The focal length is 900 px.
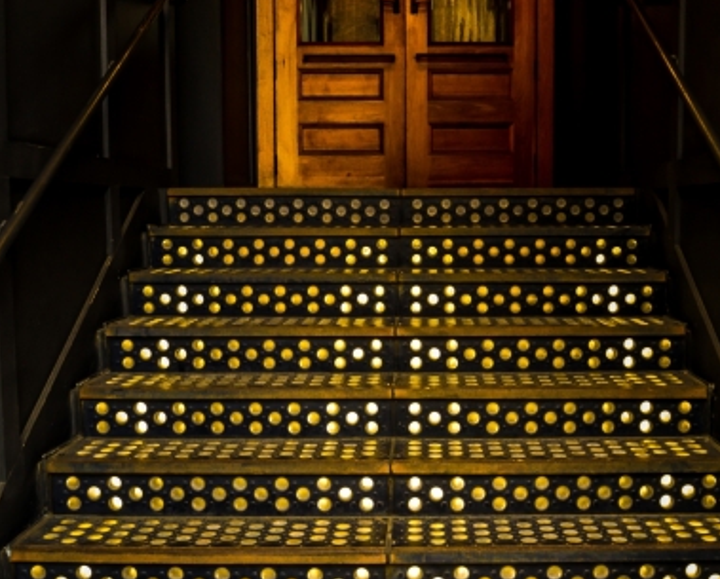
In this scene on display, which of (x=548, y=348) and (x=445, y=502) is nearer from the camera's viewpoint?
(x=445, y=502)

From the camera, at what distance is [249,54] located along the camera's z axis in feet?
18.0

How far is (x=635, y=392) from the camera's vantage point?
9.37 feet

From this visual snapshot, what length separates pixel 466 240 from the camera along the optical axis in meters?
3.66

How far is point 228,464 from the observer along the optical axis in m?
2.65

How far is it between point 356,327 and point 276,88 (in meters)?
2.79

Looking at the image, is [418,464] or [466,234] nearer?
[418,464]

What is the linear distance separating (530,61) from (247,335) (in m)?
3.17

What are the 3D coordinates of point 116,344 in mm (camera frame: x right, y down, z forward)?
(-861, 195, 3202)

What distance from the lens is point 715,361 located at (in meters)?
2.89

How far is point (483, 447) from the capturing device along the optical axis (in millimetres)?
2775

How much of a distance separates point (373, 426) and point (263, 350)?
0.52m

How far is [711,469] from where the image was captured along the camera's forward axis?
103 inches

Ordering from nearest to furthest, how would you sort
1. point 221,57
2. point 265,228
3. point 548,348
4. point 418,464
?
point 418,464 → point 548,348 → point 265,228 → point 221,57

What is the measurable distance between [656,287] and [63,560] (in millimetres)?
2269

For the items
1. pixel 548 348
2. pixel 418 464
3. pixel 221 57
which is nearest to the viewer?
pixel 418 464

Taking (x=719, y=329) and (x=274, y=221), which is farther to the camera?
(x=274, y=221)

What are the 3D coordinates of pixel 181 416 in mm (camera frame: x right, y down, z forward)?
(-575, 410, 2910)

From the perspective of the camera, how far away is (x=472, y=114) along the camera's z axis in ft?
18.2

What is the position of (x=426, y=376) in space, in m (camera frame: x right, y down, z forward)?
(0.22, 0.29, 3.03)

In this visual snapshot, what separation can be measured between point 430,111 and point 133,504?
3512mm

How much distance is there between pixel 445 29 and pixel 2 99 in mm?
3514

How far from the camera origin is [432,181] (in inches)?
219
